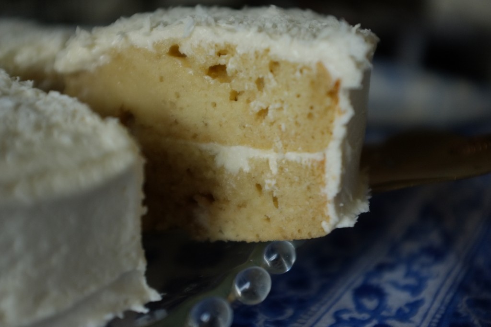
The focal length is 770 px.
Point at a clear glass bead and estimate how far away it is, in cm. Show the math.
Pixel: (251, 285)
Edges: (238, 299), (267, 271)
Apparent size = √((267 − 238)² + (299 − 271)²) = 40 px
True size ≈ 1.3 cm
Depth = focal length × true size / apparent size = 770 × 1.3 / 40 = 25.0 cm
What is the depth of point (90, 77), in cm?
29.2
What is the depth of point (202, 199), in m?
0.289
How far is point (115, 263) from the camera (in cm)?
24.1
